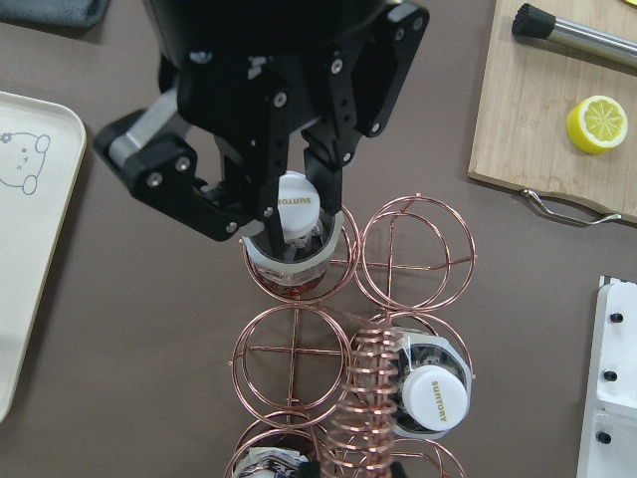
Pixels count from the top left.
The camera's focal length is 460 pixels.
Taking depth into account, the spot at column 272, row 63 and the spot at column 537, row 321 are 42.5cm apart.
Along the camera's viewing axis, the spot at column 130, row 387 is 41.8cm out.
Looking at the spot at column 434, row 186 and the spot at column 272, row 63, what sits nearer the lens is the spot at column 272, row 63.
From where the picture was taken, the spot at column 155, row 279 is about 43.6cm away.
The distance of the spot at column 434, row 186 from the spot at column 449, row 146 is about 4.9cm.
Measured from the camera, the spot at column 449, row 146 is 50.0cm away.
